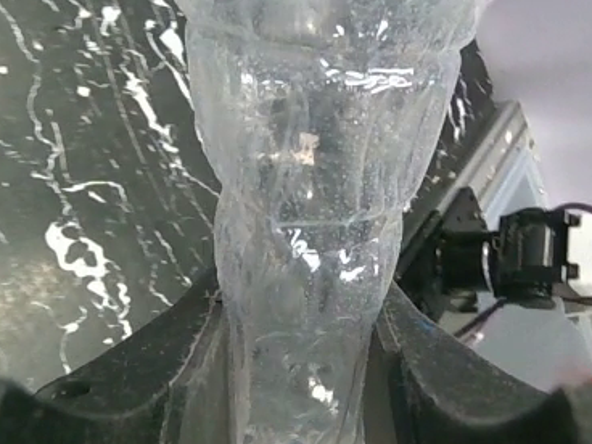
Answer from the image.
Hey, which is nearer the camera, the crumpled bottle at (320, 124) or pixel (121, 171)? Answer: the crumpled bottle at (320, 124)
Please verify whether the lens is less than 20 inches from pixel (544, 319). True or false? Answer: false
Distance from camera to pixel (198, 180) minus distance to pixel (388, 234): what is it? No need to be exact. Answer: 14 inches
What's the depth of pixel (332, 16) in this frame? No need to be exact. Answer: 3 inches
